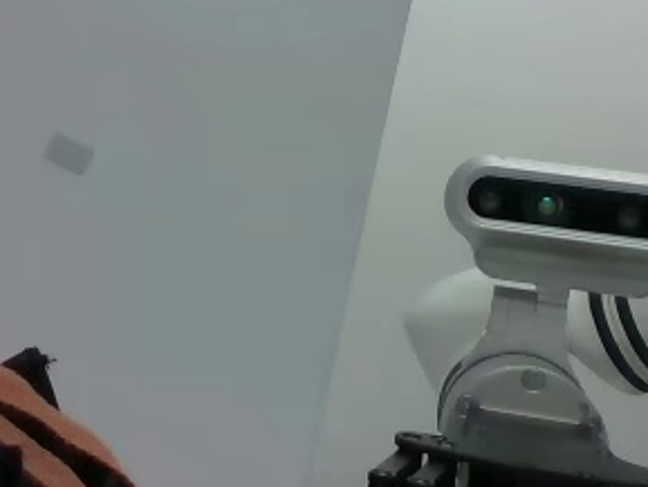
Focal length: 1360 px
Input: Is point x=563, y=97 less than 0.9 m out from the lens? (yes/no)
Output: No
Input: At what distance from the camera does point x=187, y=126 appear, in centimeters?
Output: Its depth is about 91.7 cm.
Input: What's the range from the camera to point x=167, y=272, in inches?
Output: Around 36.1 in.
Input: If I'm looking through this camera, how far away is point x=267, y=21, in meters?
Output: About 0.918 m.
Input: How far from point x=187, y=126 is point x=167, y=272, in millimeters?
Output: About 100 mm.
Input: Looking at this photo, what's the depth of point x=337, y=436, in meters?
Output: The camera is 2.008 m from point x=337, y=436.
